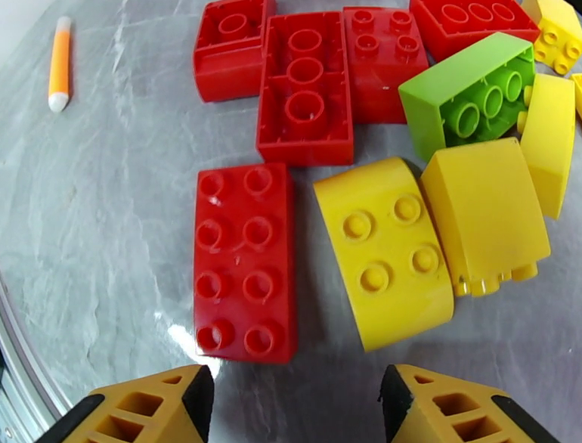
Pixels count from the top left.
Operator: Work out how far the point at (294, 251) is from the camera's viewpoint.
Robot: approx. 10.9 centimetres
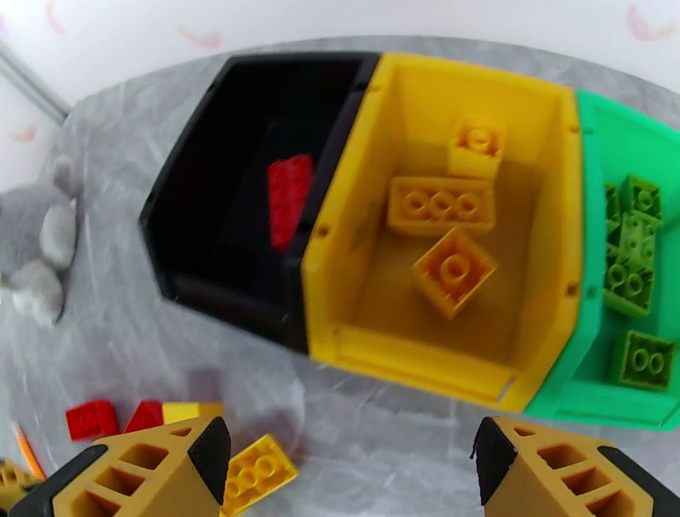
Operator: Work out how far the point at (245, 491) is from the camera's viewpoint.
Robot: approx. 18.6 centimetres
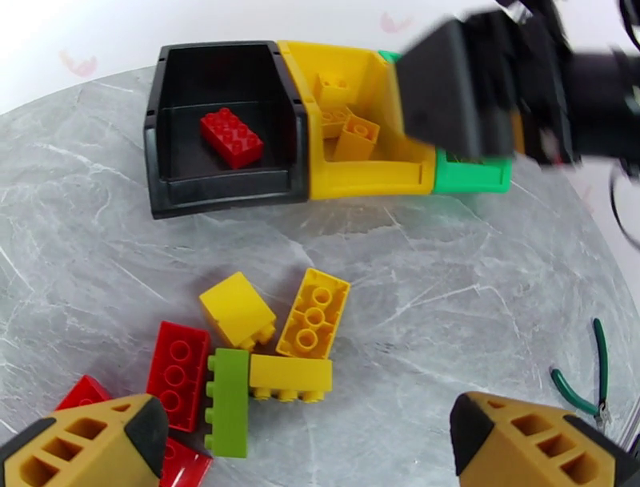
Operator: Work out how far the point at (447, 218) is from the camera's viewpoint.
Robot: approx. 32.2 centimetres
